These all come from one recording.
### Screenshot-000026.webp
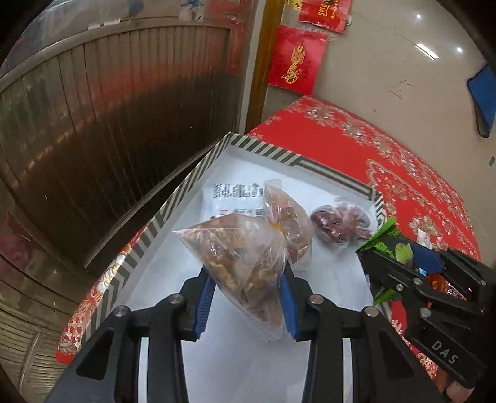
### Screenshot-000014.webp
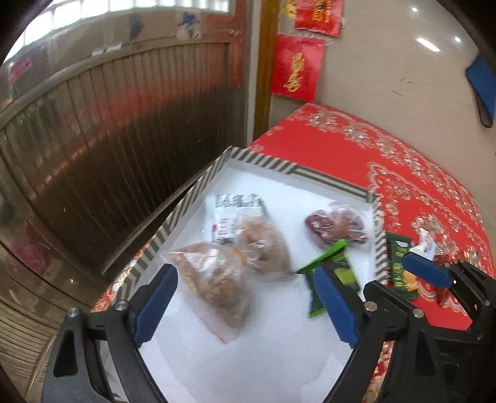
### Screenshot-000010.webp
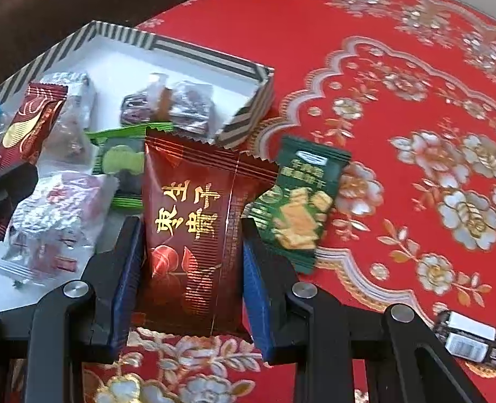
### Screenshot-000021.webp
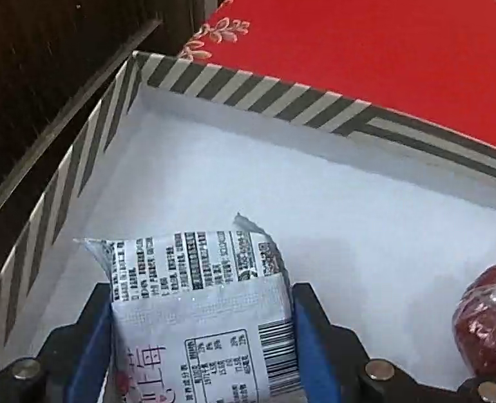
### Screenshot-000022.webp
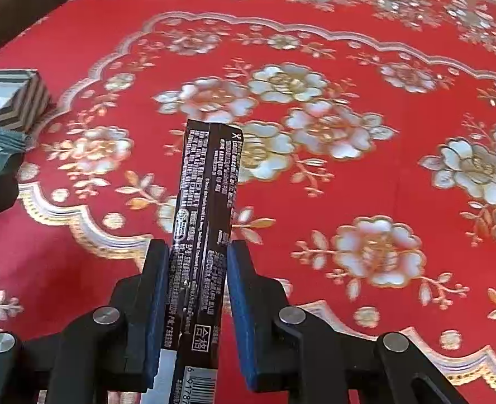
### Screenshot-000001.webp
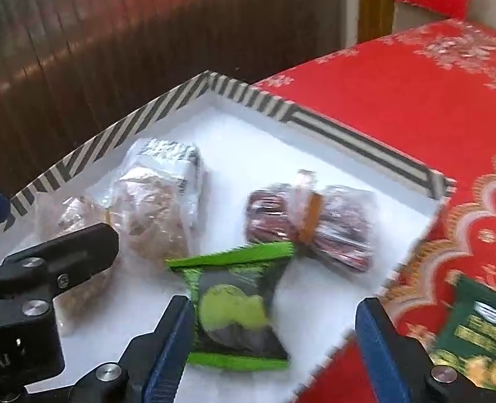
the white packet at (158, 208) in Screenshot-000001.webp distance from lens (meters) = 0.19
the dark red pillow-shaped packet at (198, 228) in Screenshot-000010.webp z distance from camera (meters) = 0.10
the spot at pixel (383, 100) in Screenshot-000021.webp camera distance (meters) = 0.19
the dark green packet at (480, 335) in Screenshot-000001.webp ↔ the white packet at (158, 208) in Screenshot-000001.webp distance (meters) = 0.18
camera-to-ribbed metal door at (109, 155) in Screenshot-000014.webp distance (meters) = 0.29
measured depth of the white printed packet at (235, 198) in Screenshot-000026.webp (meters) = 0.18
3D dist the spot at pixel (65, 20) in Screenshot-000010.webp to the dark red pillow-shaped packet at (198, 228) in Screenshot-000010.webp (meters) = 0.55
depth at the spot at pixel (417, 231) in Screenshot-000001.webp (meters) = 0.20
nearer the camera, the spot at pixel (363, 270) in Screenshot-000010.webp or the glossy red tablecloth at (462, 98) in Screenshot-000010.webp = spot at pixel (363, 270) in Screenshot-000010.webp
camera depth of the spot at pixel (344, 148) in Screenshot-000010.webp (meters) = 0.25
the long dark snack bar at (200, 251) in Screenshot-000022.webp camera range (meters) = 0.11
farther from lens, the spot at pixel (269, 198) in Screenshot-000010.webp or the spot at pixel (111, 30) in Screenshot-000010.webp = spot at pixel (111, 30) in Screenshot-000010.webp
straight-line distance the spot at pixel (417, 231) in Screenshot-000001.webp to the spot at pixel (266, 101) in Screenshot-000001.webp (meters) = 0.14
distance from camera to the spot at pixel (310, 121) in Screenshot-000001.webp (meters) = 0.24
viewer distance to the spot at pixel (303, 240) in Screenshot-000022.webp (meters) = 0.18
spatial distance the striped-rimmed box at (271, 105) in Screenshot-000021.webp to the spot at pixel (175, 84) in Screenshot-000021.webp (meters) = 0.04
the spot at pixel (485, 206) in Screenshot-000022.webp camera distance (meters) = 0.18
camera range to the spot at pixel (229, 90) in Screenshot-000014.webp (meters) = 0.51
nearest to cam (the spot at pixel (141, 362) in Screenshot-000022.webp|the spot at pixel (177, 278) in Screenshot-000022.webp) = spot at pixel (141, 362) in Screenshot-000022.webp
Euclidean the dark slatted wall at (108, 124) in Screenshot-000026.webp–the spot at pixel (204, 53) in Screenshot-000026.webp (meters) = 0.29
